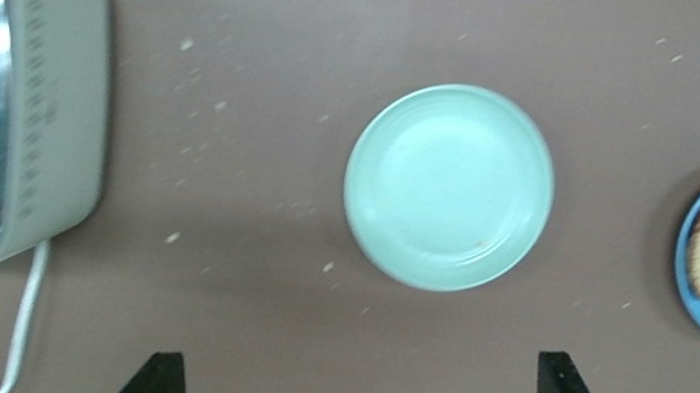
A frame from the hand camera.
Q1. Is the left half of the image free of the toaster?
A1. no

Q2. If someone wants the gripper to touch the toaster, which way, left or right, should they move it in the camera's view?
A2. left

